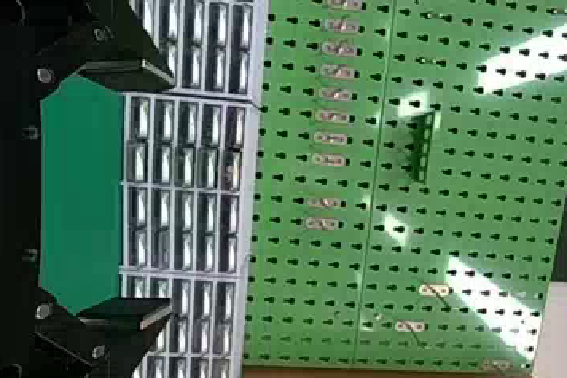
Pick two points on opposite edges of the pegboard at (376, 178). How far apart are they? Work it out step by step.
Physical size ≈ 75.6 cm
Opposite edges: (260, 170), (565, 192)
Apparent size = √((565 - 260)² + (192 - 170)²) = 306 px
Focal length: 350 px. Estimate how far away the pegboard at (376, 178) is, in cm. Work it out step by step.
Depth = focal length × physical size / apparent size = 350 × 75.6 / 306 = 86.5 cm
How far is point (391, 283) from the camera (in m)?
0.85
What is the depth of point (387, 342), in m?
0.87
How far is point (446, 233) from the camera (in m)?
0.85
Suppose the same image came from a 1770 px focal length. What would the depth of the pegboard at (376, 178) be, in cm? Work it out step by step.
Depth = focal length × physical size / apparent size = 1770 × 75.6 / 306 = 437.3 cm
